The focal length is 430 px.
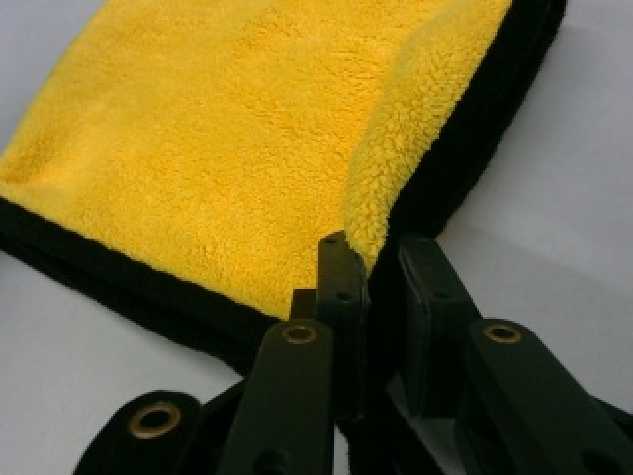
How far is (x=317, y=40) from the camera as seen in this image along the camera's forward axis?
0.154m

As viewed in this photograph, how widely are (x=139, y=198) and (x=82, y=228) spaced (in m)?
0.022

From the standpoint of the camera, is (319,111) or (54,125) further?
(54,125)

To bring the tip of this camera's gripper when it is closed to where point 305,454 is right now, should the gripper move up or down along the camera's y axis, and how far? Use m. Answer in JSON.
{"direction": "down", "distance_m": 0.017}

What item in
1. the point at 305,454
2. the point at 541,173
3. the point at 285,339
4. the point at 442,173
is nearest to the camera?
the point at 305,454

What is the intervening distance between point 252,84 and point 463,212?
3.54 inches

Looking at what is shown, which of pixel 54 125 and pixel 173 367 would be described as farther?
pixel 54 125

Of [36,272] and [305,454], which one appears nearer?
[305,454]

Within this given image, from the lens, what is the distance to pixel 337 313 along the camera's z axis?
0.074m

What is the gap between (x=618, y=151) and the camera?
0.377 feet

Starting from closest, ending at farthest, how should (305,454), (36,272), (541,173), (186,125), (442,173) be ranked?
(305,454)
(442,173)
(541,173)
(186,125)
(36,272)

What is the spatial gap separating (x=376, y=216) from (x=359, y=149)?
0.077 feet

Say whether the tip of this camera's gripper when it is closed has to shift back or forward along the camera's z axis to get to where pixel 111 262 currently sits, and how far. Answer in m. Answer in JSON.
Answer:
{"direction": "forward", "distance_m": 0.019}

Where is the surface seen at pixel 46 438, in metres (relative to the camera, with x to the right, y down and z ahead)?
(-0.087, 0.065, 0.141)

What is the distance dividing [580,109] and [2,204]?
0.205 m

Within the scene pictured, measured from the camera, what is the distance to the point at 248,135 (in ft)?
0.470

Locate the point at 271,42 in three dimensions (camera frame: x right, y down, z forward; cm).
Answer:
(-1.7, -7.4, 16.4)

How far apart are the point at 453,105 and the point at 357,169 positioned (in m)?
0.027

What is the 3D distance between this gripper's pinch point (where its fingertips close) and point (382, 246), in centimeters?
1.9

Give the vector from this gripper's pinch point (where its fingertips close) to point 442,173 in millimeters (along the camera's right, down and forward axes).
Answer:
(15, -21, -13)

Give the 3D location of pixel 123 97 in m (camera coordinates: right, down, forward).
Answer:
(-0.078, -0.057, 0.178)

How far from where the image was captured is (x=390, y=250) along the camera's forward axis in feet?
0.307

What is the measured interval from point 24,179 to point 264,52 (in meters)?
0.108

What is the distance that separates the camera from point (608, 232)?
10.7 cm

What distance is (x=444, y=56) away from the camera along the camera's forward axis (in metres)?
0.105

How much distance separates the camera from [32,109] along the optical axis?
0.186 m

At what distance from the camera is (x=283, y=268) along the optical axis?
107mm
